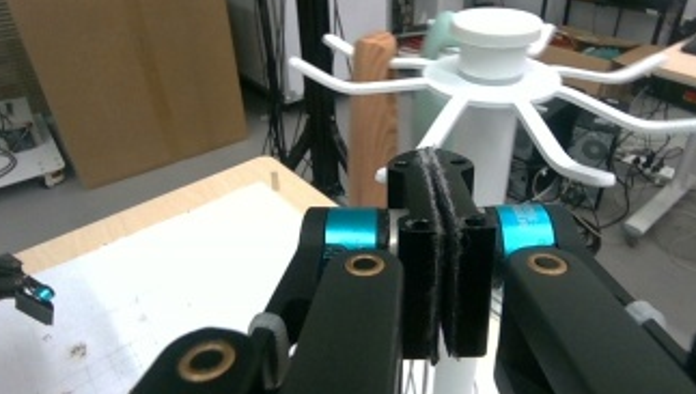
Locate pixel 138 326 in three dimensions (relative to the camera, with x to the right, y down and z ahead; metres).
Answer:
(-0.255, 0.158, 0.598)

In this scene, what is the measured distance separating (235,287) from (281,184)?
10.40 inches

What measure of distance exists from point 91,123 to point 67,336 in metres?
1.530

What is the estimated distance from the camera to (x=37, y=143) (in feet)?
7.014

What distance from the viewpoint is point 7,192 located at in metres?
1.997

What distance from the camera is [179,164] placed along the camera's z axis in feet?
6.985

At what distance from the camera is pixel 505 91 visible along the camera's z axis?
0.122 m

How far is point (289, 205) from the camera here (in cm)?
78.4

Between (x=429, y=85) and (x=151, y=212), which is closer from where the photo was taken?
(x=429, y=85)

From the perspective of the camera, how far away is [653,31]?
258.6cm

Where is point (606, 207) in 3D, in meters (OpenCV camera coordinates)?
(1.006, 0.042, 1.761)

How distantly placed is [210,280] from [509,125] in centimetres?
58.7

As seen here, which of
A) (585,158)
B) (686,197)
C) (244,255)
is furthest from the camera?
(686,197)

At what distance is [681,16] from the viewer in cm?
244.4

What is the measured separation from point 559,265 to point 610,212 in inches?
76.16

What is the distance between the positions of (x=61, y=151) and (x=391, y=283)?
248.2cm

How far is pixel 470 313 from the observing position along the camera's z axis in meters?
0.080

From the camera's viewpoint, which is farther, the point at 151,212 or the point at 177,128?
the point at 177,128

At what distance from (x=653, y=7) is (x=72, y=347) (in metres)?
2.985

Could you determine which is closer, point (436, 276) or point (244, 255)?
point (436, 276)

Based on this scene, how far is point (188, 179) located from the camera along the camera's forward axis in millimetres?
2032

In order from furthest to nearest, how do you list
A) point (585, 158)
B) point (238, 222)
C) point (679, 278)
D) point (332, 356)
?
point (585, 158) → point (679, 278) → point (238, 222) → point (332, 356)

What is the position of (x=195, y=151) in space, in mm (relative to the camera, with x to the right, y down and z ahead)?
(-700, -211, 2195)
